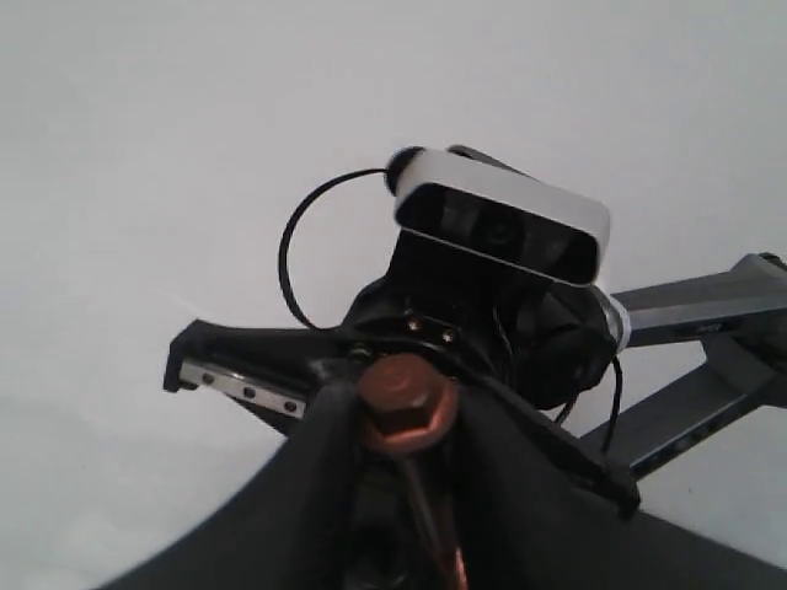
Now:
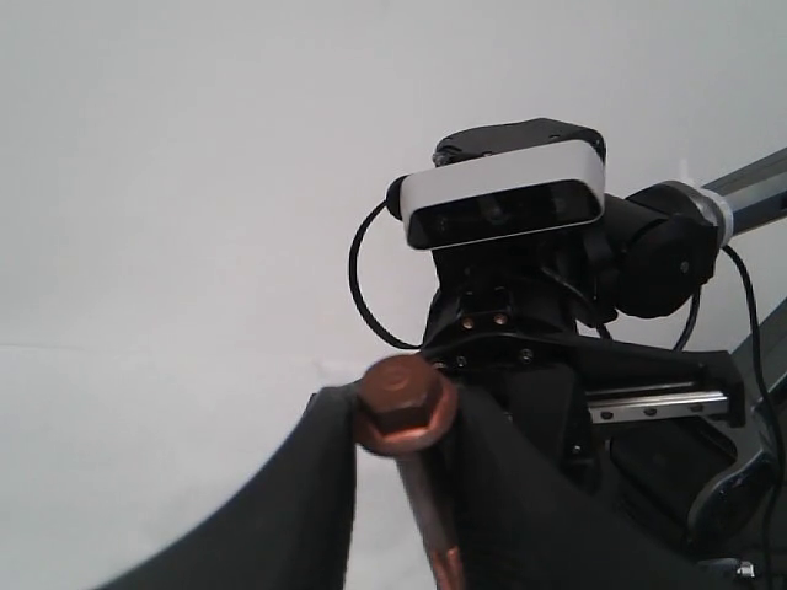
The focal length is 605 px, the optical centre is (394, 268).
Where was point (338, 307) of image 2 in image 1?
[238, 264]
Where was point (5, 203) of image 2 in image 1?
out of view
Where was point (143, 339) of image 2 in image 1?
[16, 214]
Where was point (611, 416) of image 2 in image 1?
hidden
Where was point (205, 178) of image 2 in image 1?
[158, 80]
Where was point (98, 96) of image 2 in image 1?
out of view
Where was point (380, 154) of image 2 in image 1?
[343, 135]
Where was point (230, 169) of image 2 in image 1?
[188, 82]
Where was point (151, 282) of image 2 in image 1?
[52, 159]
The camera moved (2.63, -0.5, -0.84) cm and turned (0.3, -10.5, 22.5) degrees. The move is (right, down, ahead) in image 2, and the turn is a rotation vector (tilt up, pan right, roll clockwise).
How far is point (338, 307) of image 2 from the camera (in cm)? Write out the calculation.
Match in image 1: (238, 264)
Lens distortion: small
Corrected for the turn = (238, 264) rotated by (-0.3, 10.5, -22.5) degrees = (360, 304)
Shift in x = 360 - 338 = 22 px
Pixels from centre = 360 - 394 = -34 px
Depth = (focal length * move right - pixels from centre * move ahead) / shift = (605 * 2.63 - (-34) * (-0.84)) / 22 = (1591.15 - 28.56) / 22 = 1562.59 / 22 = 71.0 cm
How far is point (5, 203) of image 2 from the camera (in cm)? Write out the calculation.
Match in image 1: out of view, so can't triangulate
Depth ~ 63.3 cm
